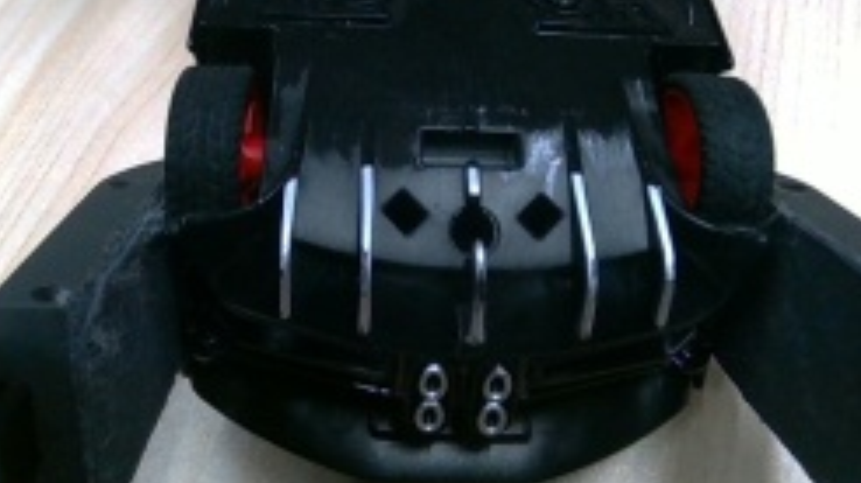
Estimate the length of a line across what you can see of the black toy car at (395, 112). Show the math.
True span ≈ 5.8 cm
Endpoints: (173, 112), (761, 112)
Apparent span = 761 - 173 = 588 px
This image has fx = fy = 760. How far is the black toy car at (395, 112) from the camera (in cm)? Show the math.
Depth = focal length · true span / apparent span = 760 · 5.8 / 588 = 7.5 cm
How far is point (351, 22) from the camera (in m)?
0.08
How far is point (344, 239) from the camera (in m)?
0.07
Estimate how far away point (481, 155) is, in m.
0.07
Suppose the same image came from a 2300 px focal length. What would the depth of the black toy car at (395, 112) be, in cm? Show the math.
Depth = focal length · true span / apparent span = 2300 · 5.8 / 588 = 22.7 cm
